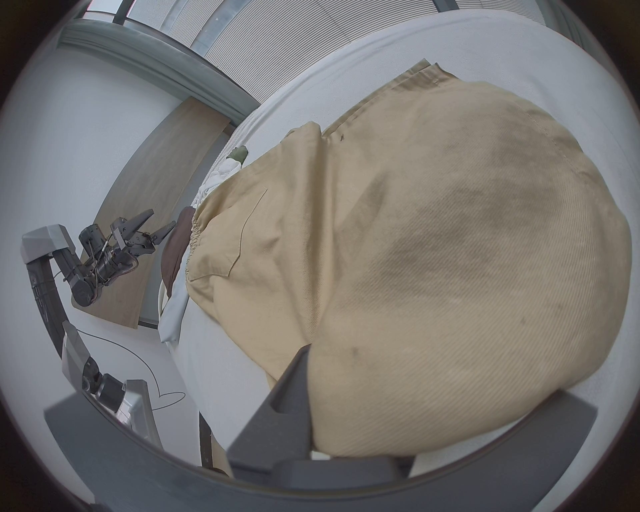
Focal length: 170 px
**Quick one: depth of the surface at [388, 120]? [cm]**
around 11.6 centimetres

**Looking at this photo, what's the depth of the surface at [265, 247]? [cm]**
around 13.5 centimetres

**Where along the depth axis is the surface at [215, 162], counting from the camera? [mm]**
around 849 millimetres

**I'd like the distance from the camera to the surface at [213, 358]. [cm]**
around 19.2 centimetres

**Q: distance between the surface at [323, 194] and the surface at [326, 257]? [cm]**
around 5.1 centimetres

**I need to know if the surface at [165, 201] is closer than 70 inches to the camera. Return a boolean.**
true

